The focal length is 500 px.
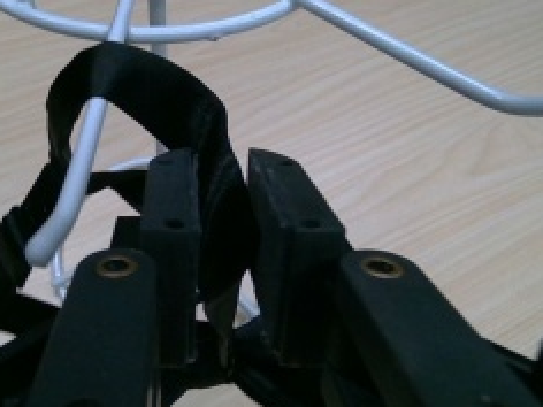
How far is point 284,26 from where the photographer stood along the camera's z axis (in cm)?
43.4

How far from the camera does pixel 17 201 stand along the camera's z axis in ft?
0.971

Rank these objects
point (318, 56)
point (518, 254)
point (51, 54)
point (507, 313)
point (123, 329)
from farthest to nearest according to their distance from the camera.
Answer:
point (318, 56) > point (51, 54) > point (518, 254) > point (507, 313) > point (123, 329)

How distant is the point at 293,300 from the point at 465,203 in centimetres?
29.5

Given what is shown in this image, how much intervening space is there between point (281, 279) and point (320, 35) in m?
0.385

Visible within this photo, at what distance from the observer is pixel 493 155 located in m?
0.384

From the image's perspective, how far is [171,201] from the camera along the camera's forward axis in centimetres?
8.6

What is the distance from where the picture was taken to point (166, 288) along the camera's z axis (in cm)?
7.9

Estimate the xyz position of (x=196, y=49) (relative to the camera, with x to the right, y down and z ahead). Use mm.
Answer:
(-62, -126, 401)

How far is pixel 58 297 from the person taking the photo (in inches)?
10.45

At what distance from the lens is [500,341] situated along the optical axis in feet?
0.988

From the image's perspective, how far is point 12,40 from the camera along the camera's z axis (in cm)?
37.7

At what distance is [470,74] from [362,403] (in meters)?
0.408

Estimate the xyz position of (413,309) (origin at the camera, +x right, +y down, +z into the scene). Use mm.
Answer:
(18, 14, 71)

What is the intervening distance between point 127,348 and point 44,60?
0.376 metres

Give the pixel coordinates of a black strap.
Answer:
(157, 109)

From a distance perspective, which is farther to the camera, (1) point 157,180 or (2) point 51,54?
(2) point 51,54

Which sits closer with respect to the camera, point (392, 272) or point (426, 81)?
point (392, 272)
